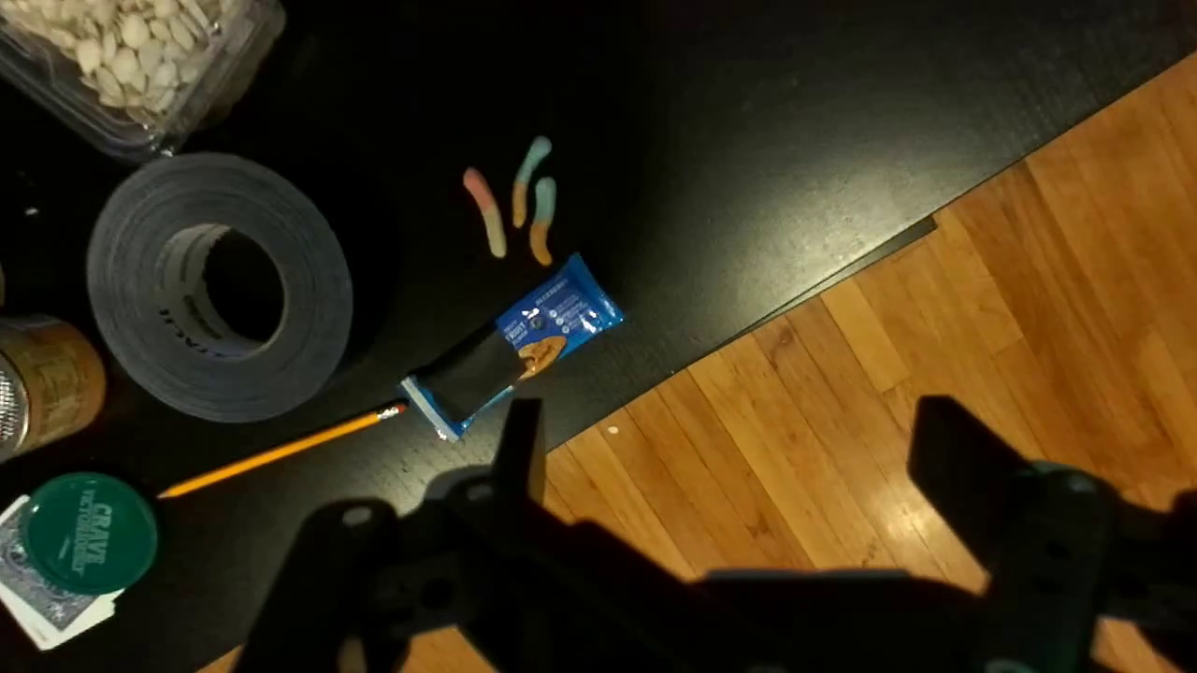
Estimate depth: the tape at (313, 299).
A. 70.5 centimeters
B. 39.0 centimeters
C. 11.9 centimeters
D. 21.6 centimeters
B

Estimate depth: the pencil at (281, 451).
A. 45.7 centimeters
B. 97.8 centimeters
A

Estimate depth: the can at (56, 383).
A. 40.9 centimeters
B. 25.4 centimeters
A

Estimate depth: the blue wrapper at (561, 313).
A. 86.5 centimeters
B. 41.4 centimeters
B

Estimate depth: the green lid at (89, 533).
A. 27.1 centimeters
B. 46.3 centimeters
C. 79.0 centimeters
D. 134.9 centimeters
B

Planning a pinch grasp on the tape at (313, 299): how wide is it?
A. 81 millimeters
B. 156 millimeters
B

